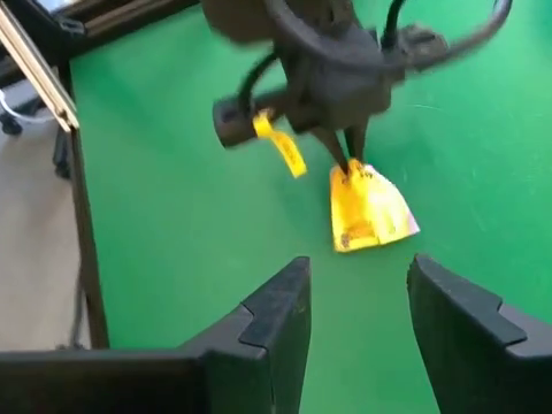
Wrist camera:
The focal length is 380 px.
Operator: Operator question: how far should I jog the arm left/right and up/down to center on the yellow label at [265, 124]?
A) right by 2.2 inches / up by 0.7 inches B) left by 2.2 inches / up by 0.7 inches
Robot: B
